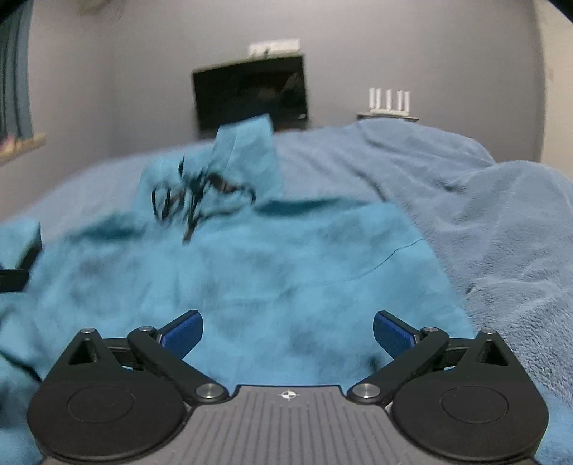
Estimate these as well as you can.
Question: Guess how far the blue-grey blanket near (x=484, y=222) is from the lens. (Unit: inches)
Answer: Roughly 11.3 inches

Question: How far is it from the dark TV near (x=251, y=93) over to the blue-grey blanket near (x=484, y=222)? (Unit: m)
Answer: Roughly 1.668 meters

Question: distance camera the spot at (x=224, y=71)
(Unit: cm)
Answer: Roughly 143.9 centimeters

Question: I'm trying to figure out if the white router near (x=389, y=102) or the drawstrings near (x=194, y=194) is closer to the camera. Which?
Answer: The drawstrings

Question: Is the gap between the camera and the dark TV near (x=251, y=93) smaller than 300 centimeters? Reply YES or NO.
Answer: YES

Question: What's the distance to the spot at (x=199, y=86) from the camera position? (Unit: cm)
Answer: Roughly 149.8 centimeters

